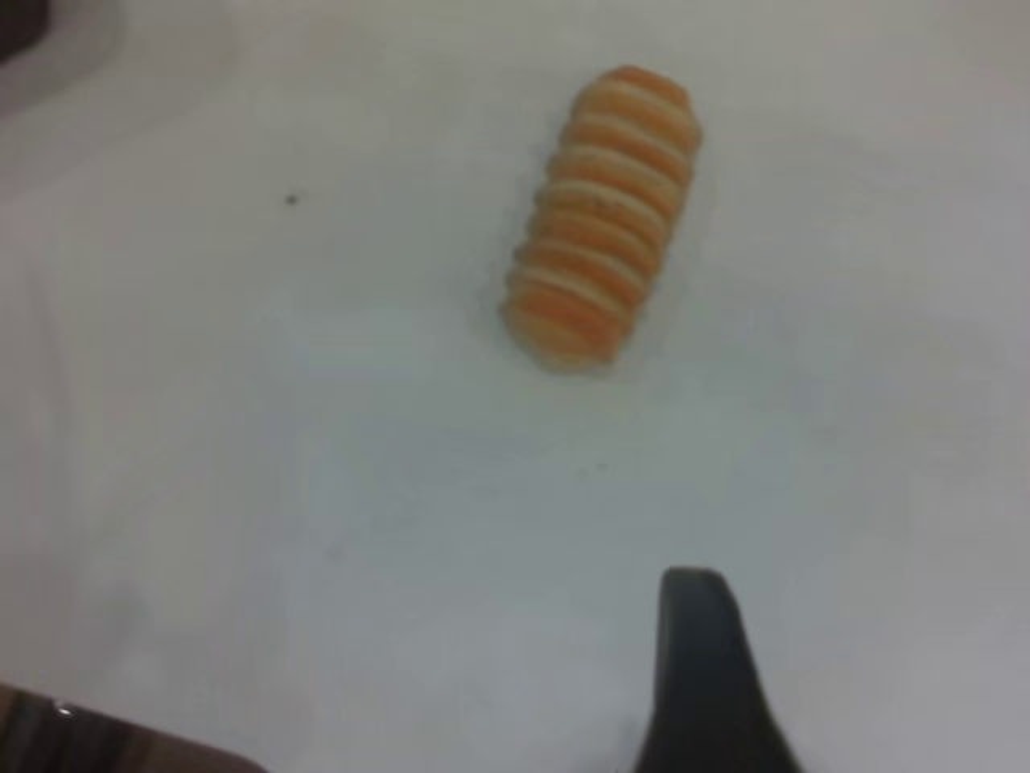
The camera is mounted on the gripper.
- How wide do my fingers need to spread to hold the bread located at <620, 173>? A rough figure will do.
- Something like 6 centimeters.
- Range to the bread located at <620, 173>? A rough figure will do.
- I'd estimate 43 centimeters.
